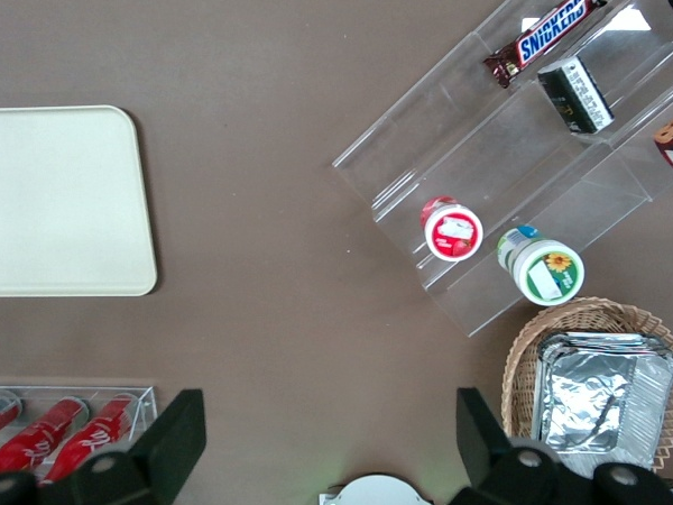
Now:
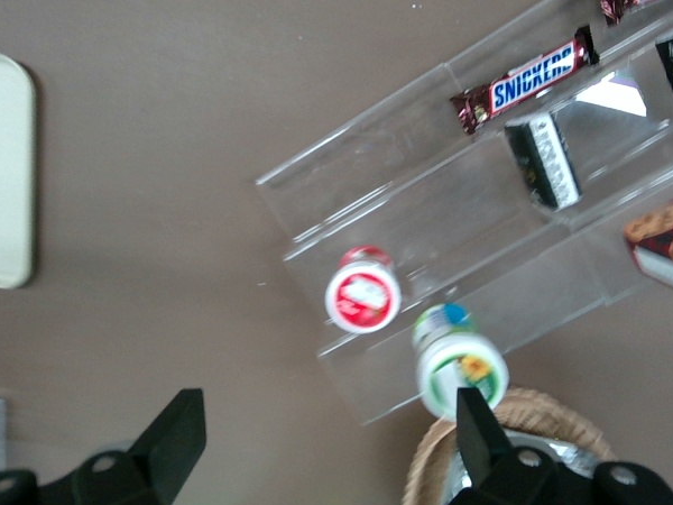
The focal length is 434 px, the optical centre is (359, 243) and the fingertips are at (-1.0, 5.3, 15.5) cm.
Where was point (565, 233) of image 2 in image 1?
[607, 150]
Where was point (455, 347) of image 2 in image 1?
[540, 250]
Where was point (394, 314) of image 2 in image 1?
[481, 241]
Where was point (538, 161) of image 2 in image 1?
[574, 96]
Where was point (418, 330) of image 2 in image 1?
[502, 250]
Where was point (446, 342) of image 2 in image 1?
[532, 249]
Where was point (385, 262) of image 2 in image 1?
[462, 204]
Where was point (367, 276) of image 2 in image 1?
[454, 215]
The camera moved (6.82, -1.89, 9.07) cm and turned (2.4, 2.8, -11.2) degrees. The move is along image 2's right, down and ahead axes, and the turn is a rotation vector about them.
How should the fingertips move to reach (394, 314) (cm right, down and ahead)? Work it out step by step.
Match in image 1: (481, 241)
Lens distortion: small
Corrected for the turn = (481, 241) rotated by (-2.4, -2.8, 11.2) degrees = (455, 280)
Disparity in x = 455 - 394 = 61 px
Pixels from centre = 455 - 359 = 96 px
Depth = (focal length * move right - pixels from centre * move ahead) / disparity = (434 * 6.82 - 96 * 9.07) / 61 = (2959.88 - 870.72) / 61 = 2089.16 / 61 = 34.2 cm
Right of the camera = (x - centre x) * depth / focal length = (394 - 359) * 34.2 / 434 = 2.8 cm
Down from the camera = (y - centre y) * depth / focal length = (314 - 243) * 34.2 / 434 = 5.6 cm
Offset = (right, down, depth) - fingertips = (2.8, 5.6, 34.2) - (-1.0, 5.3, 15.5) = (3.8, 0.3, 18.7) cm
Would closing now pinch that exact spot? no
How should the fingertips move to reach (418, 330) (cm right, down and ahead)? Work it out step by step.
Match in image 1: (502, 250)
Lens distortion: small
Corrected for the turn = (502, 250) rotated by (-2.4, -2.8, 11.2) degrees = (474, 293)
Disparity in x = 474 - 418 = 56 px
Pixels from centre = 474 - 359 = 115 px
Depth = (focal length * move right - pixels from centre * move ahead) / disparity = (434 * 6.82 - 115 * 9.07) / 56 = (2959.88 - 1043.05) / 56 = 1916.83 / 56 = 34.2 cm
Right of the camera = (x - centre x) * depth / focal length = (418 - 359) * 34.2 / 434 = 4.6 cm
Down from the camera = (y - centre y) * depth / focal length = (330 - 243) * 34.2 / 434 = 6.9 cm
Offset = (right, down, depth) - fingertips = (4.6, 6.9, 34.2) - (-1.0, 5.3, 15.5) = (5.6, 1.6, 18.7) cm
Would closing now pinch that exact spot? no
